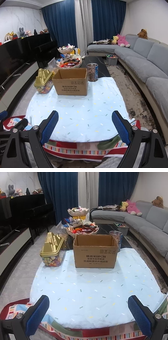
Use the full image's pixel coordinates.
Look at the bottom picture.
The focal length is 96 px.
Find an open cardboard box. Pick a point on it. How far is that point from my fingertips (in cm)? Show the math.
Where the fingertips would meet: at (88, 293), depth ≈ 13.1 cm
Open cardboard box: at (95, 251), depth ≈ 48.8 cm
Forward = object depth - fingertip depth = 48.8 - 13.1 = 35.7 cm
Right of the fingertips ≈ 3.6 cm
Down from the fingertips ≈ -12.4 cm
Total distance = sqrt(forward^2 + right^2 + down^2) = sqrt(35.7^2 + 3.6^2 + (-12.4)^2) = 38.0 cm
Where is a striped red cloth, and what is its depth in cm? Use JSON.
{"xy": [97, 336], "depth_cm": 39.4}
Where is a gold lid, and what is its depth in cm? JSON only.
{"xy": [52, 251], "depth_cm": 52.6}
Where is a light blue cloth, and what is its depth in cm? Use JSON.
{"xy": [89, 286], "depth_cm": 47.9}
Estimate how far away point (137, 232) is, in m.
1.48
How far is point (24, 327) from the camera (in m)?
0.05
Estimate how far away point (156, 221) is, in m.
1.48
